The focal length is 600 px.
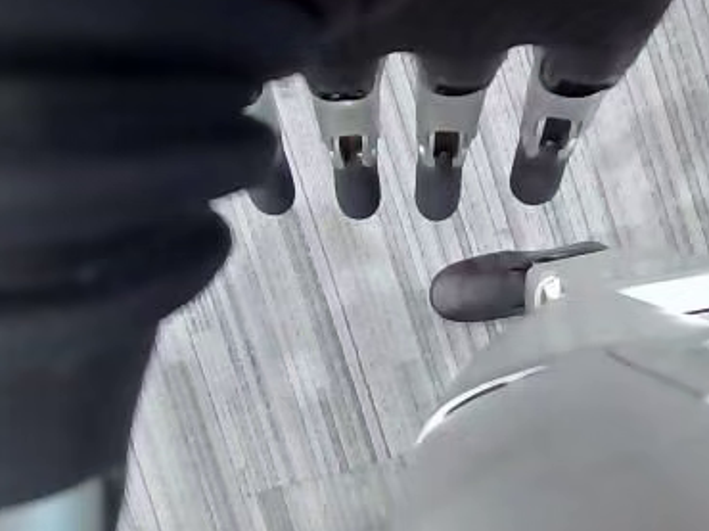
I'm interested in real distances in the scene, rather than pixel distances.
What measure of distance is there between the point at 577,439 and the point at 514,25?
0.076 meters

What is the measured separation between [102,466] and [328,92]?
0.323ft

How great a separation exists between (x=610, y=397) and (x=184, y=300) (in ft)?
0.308

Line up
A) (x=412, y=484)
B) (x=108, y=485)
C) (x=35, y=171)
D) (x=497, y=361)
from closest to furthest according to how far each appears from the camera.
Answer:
1. (x=35, y=171)
2. (x=108, y=485)
3. (x=412, y=484)
4. (x=497, y=361)

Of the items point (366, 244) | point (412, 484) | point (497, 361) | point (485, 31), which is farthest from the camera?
point (366, 244)

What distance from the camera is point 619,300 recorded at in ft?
0.741

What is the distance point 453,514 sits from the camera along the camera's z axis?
11.7 cm

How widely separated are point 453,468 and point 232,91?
0.327 feet

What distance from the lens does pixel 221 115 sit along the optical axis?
0.206 ft

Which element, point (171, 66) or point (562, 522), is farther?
point (562, 522)

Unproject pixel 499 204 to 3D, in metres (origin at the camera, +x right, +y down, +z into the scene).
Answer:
(0.138, -0.059, 0.574)

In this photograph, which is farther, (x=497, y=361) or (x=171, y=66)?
(x=497, y=361)

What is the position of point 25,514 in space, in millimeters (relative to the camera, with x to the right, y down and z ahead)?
(-33, 25, 62)

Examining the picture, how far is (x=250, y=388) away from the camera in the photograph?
631 mm

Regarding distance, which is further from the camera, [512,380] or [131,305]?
[512,380]

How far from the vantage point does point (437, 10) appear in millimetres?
86

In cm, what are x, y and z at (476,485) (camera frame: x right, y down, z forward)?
(2.4, 4.3, 12.0)

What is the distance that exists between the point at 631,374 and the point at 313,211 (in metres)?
0.485

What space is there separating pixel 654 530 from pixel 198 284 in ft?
0.241

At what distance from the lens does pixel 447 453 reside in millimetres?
140

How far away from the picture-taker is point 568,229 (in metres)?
0.571

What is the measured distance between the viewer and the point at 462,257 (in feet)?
1.918

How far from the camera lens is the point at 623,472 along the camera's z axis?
10.2 centimetres
